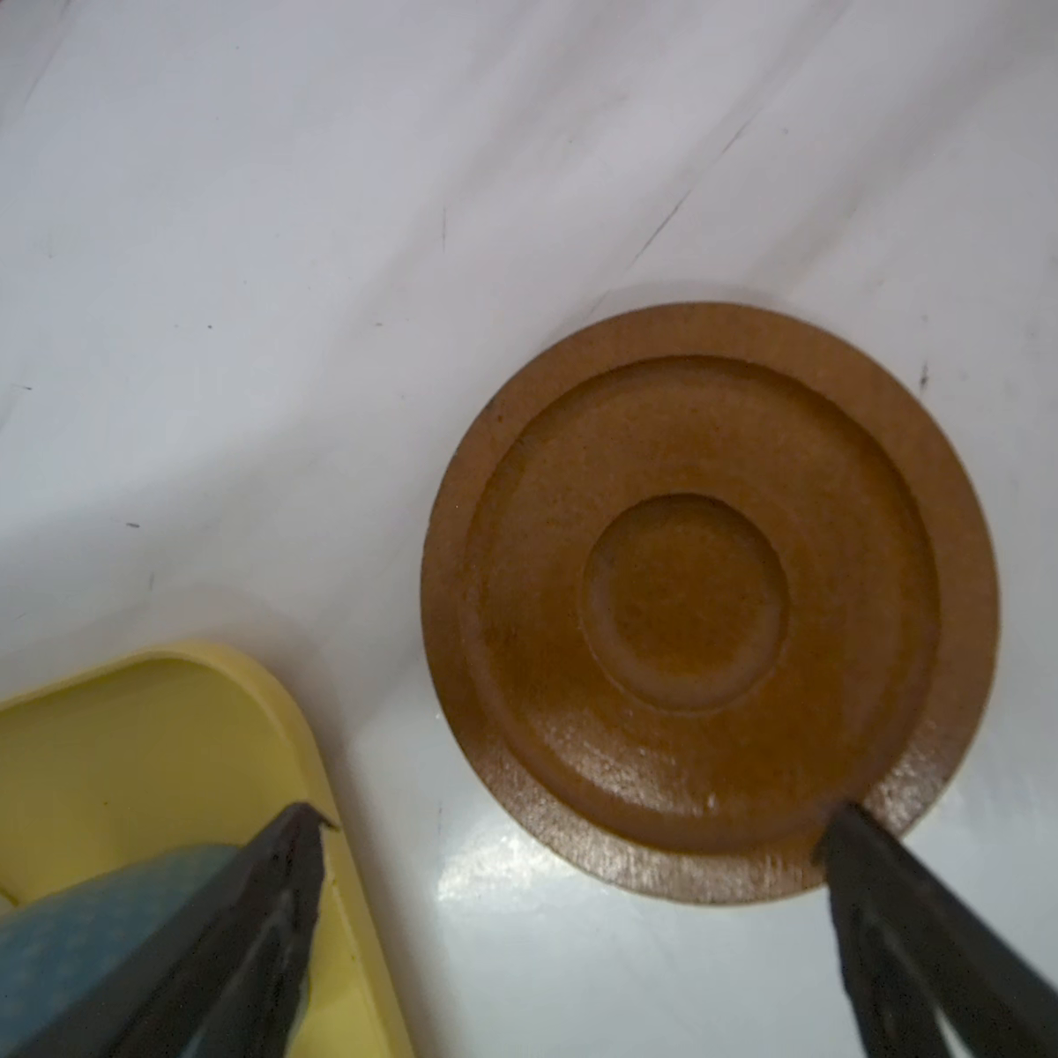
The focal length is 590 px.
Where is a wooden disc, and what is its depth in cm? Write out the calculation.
Position in the image: (715, 604)
Opposite edges: (465, 753), (949, 447)
Apparent size = sqrt((949 - 465)^2 + (753 - 447)^2) = 573 px
Real size: about 10.8 cm
Distance from the camera = focal length * real size / apparent size = 590 * 10.8 / 573 = 11.1 cm
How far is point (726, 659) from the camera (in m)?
0.118
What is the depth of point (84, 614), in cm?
15.9
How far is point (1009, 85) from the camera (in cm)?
10.8
